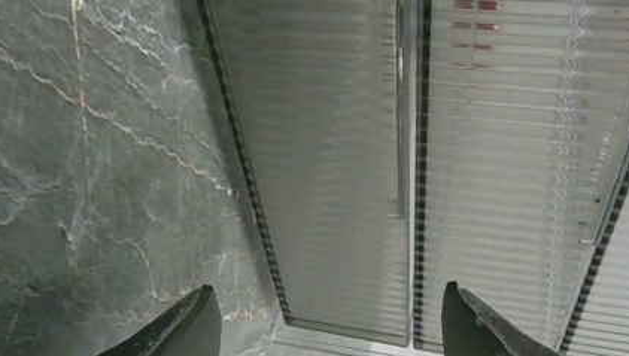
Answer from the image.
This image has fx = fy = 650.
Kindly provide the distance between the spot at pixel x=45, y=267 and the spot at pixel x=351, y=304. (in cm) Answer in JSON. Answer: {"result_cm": 12.8}
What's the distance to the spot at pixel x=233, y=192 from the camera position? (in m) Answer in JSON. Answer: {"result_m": 0.204}
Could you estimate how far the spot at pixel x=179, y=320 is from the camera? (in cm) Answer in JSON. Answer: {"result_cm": 11.7}
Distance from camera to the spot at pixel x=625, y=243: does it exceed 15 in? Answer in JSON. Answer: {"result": false}
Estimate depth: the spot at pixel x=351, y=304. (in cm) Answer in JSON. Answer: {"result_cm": 22.8}
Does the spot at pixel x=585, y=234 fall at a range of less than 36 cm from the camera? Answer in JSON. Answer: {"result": true}
